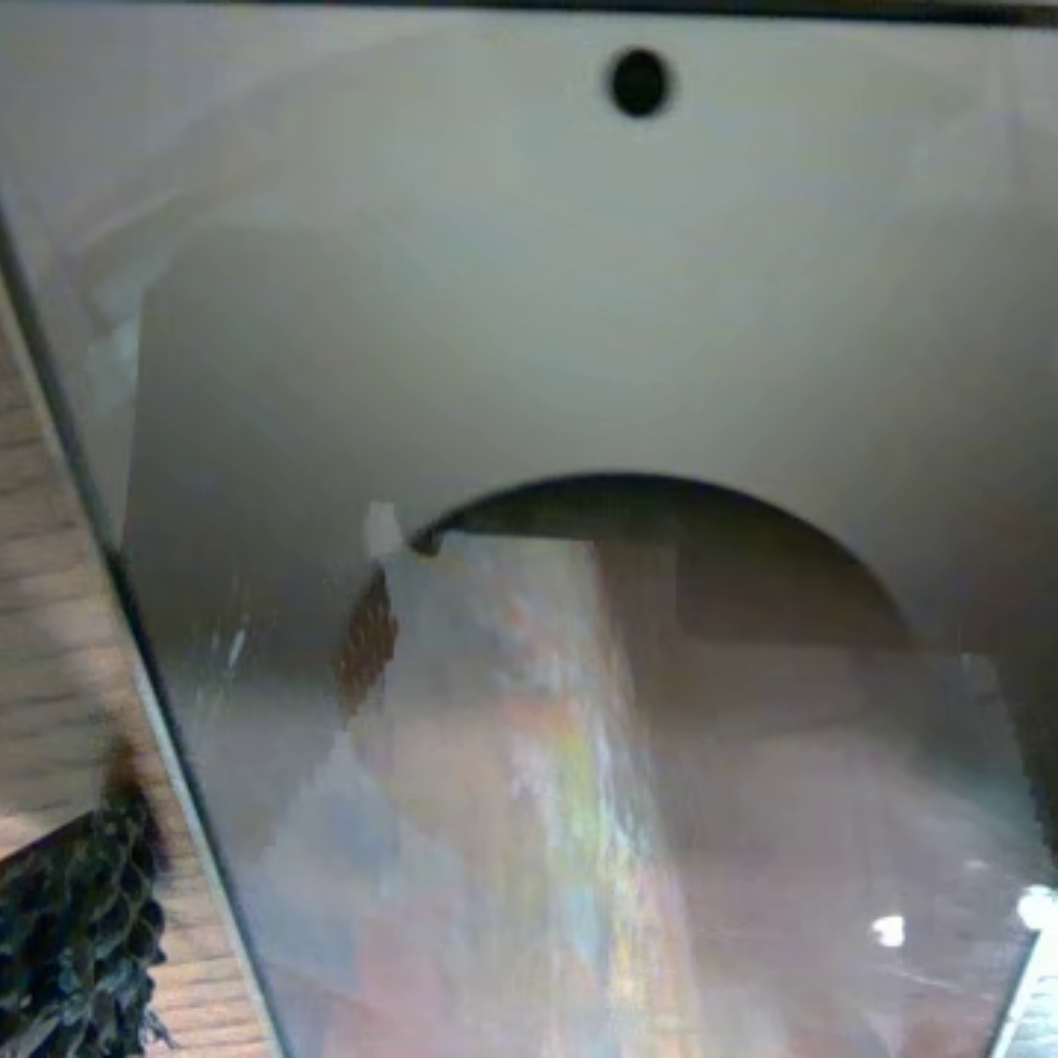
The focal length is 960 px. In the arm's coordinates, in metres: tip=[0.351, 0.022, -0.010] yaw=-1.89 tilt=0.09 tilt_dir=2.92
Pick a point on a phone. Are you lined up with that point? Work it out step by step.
Phone: at (648, 354)
Spot straight below the gripper: (649, 857)
Offset right in the image ≈ 0.000 m
Offset up in the image ≈ 0.055 m
Image right, in the arm's axes = (cos(yaw), sin(yaw)) = (cos(-1.89), sin(-1.89)) = (-0.314, -0.949)
Image up, in the arm's axes = (-sin(yaw), cos(yaw)) = (0.949, -0.314)
Move = offset right × image right + offset up × image up = 0.000 × (-0.314, -0.949) + 0.055 × (0.949, -0.314) = (0.052, -0.017) m
Target = tip + move = (0.351, 0.022) + (0.052, -0.017) = (0.403, 0.005) m
Distance to move = √(0.052² + (-0.017)²) = 0.055 m
Lined up (within 0.02 m)? 0.055 ≥ 0.02, so no
